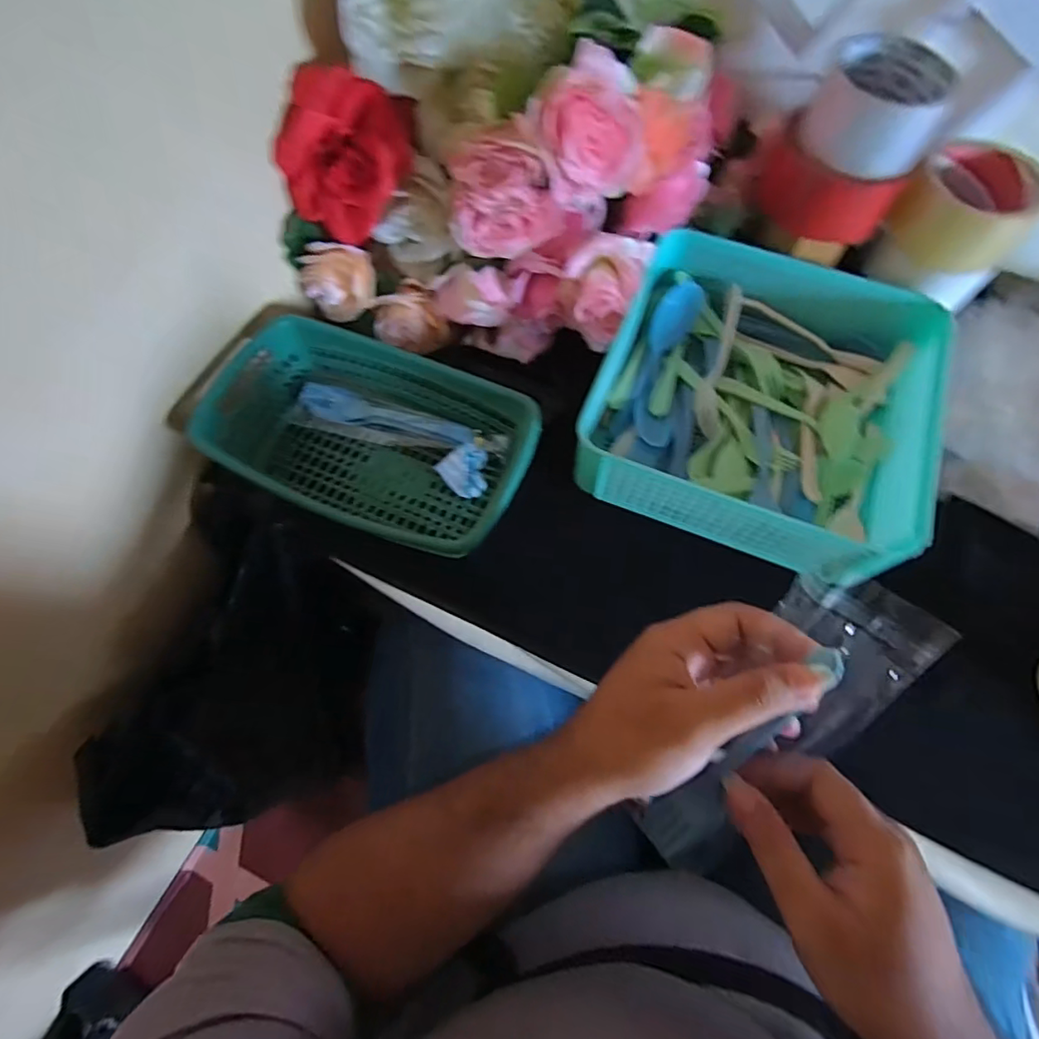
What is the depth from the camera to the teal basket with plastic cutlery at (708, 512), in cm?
45.5
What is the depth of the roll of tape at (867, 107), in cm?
41.1
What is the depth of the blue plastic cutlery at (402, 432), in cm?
47.0
